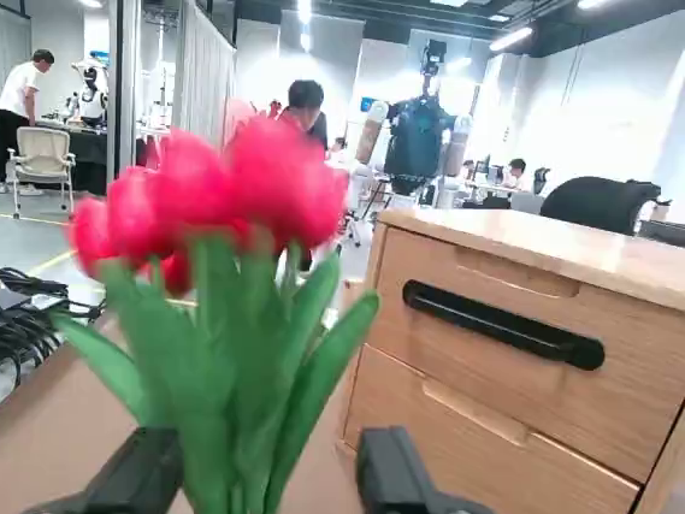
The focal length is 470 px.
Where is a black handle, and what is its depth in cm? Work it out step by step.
Location: (502, 326)
Edge pixels: (402, 293), (604, 359)
Size in pixels = √((604 − 402)² + (359 − 293)²) = 213 px
True size ≈ 20.3 cm
Distance from the camera = focal length × true size ÷ size in pixels = 470 × 20.3 ÷ 213 = 44.8 cm
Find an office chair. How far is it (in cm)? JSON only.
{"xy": [43, 159], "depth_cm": 466.2}
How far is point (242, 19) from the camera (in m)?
6.200
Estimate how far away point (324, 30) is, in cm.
622.9
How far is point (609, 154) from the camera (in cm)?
548.4
